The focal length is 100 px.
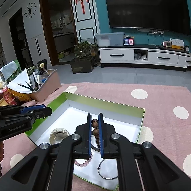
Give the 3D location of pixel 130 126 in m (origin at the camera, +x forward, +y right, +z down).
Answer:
(0.289, 0.103, 0.093)

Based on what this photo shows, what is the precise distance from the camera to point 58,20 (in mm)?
3130

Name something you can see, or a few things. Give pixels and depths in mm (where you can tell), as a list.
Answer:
- pale watch [59, 134]: 269 mm
- brown wooden bead bracelet [95, 130]
- silver bangle [105, 172]
- pink bead bracelet [82, 162]

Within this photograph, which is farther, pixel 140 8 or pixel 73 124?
pixel 140 8

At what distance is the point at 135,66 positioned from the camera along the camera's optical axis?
1.703 m

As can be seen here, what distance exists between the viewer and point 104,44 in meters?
1.608

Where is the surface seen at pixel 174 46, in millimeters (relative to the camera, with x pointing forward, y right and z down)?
(1357, 1509, -909)

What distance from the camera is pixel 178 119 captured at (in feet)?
0.856

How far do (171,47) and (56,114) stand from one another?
2.113 metres

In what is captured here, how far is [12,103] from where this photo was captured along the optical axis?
0.395m

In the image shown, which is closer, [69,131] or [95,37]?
[69,131]

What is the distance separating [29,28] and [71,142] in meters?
3.246

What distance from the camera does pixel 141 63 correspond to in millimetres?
1591

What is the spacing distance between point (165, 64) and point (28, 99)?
1.932 metres

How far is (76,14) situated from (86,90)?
1983 mm

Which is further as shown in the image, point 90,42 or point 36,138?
point 90,42

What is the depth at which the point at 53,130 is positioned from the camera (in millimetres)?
264

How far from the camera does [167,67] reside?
4.868 feet
